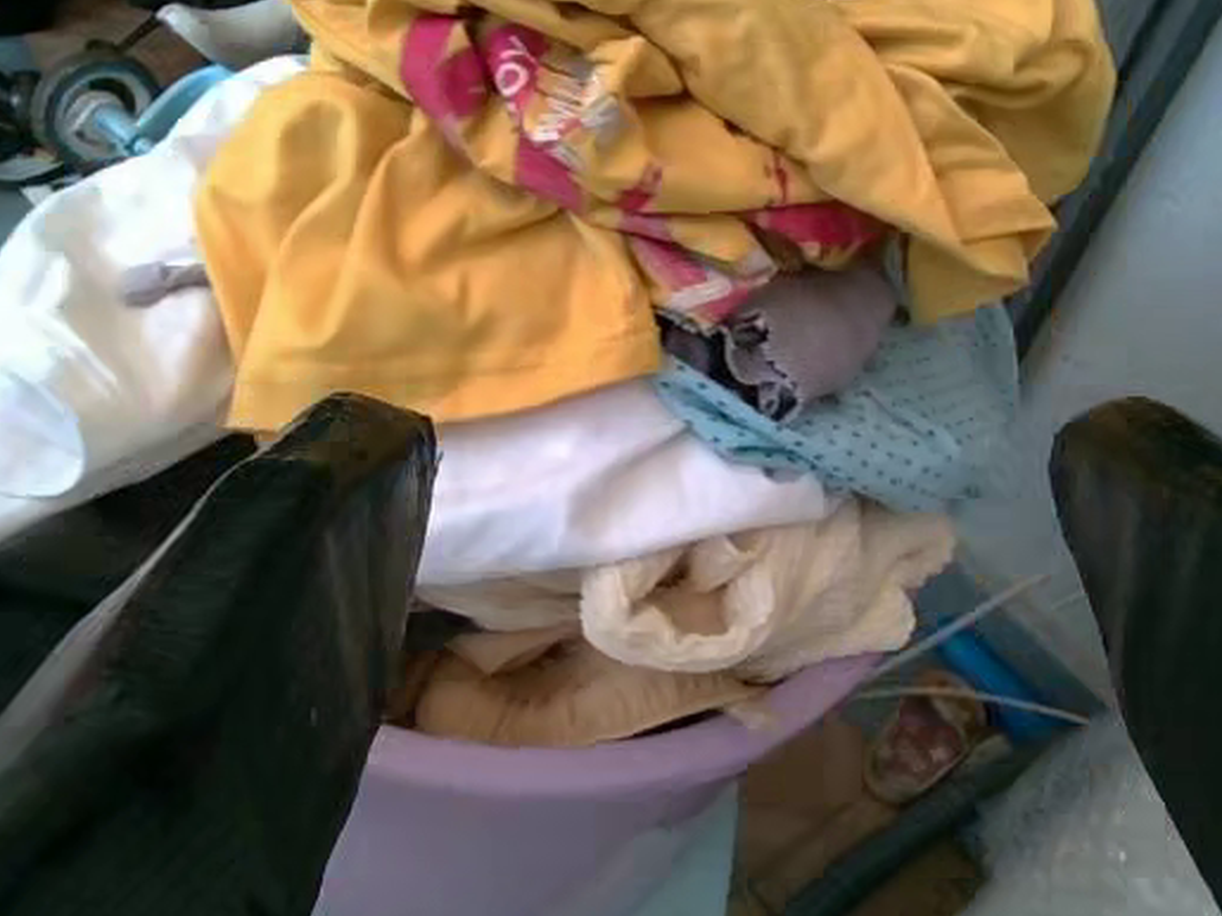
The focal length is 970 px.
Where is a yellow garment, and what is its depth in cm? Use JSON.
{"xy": [584, 29], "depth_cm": 26.2}
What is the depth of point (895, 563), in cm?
32.7
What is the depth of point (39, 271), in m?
0.287
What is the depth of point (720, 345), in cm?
29.2
